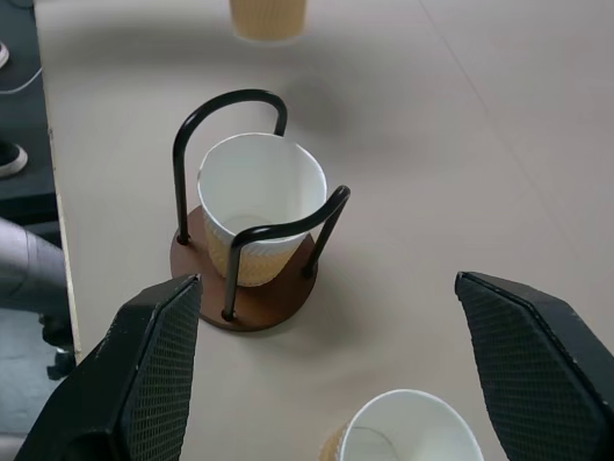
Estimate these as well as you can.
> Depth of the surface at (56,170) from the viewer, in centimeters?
Around 33.0 centimeters.
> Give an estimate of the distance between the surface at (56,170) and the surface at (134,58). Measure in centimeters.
Around 12.9 centimeters.
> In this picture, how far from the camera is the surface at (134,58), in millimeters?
Around 394 millimeters.
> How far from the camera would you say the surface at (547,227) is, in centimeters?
Around 40.3 centimeters.
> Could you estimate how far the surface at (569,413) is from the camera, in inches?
Around 2.6 inches.
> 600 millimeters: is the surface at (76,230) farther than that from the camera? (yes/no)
No.
